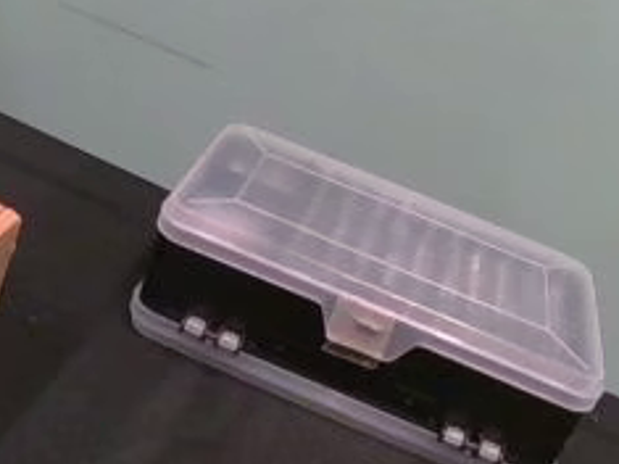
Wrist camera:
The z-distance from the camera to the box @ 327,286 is 33.6 cm.
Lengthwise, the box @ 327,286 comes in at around 15.0 cm.
